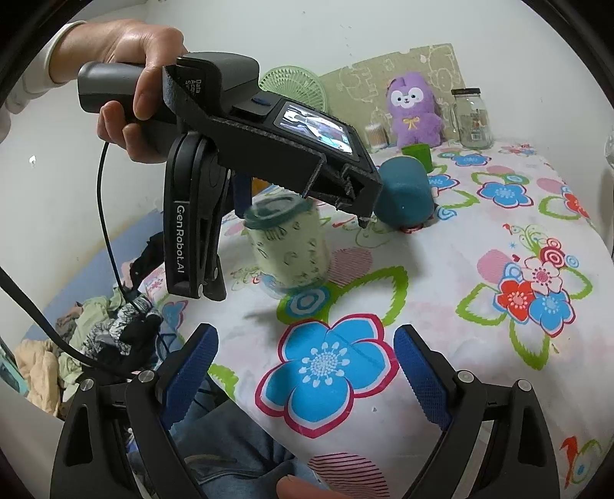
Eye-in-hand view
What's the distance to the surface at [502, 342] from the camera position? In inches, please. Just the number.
3.9
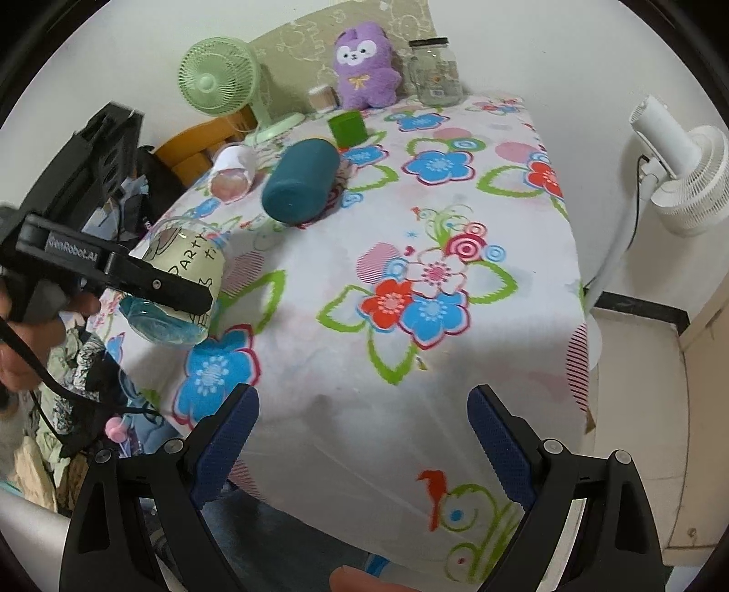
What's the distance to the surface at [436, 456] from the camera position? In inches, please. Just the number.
4.7
